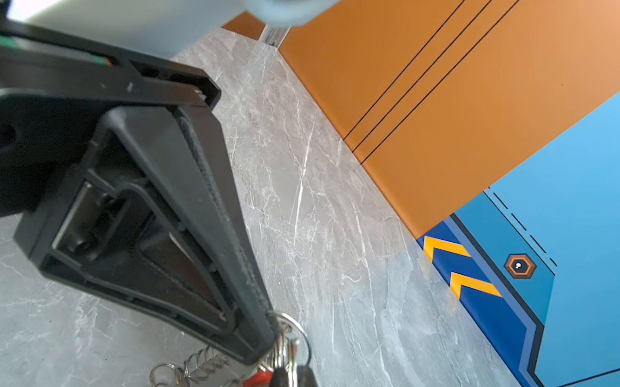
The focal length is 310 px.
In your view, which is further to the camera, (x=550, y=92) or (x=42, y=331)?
(x=550, y=92)

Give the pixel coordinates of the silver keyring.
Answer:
(294,337)

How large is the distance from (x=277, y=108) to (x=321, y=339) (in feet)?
1.369

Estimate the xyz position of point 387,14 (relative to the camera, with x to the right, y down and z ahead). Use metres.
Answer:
(0.161, -0.354, 0.685)

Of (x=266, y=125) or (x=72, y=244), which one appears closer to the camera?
(x=72, y=244)

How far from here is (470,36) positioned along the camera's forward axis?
599 mm

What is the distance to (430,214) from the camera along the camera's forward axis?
665mm

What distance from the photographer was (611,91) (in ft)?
1.631

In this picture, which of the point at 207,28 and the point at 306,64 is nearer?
the point at 207,28

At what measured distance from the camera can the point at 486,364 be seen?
524 mm

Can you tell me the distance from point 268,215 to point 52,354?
25.6 cm

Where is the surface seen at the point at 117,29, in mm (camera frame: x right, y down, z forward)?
(-56, -44, 89)

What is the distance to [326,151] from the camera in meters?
0.636

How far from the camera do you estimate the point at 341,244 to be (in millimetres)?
475

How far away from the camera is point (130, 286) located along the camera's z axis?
4.00 inches

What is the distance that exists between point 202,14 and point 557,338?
0.708 meters

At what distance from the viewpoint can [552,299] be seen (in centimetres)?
55.7

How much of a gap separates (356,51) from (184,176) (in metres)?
0.724
